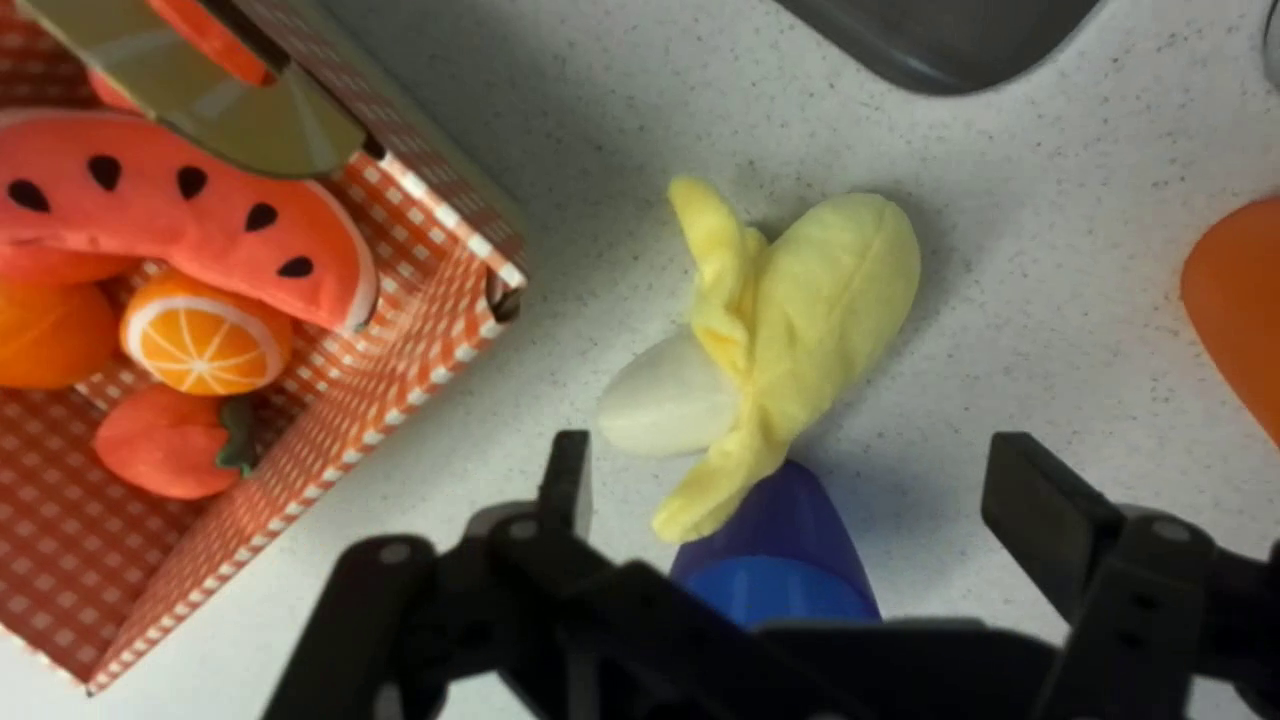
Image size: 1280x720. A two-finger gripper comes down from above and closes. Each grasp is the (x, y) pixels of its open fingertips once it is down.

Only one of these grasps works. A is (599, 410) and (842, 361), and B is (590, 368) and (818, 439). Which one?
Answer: B

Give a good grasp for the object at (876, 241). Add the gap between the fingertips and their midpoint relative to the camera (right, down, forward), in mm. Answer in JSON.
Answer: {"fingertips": [[597, 345], [834, 429]], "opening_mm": 83, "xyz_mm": [24, 8, 242]}

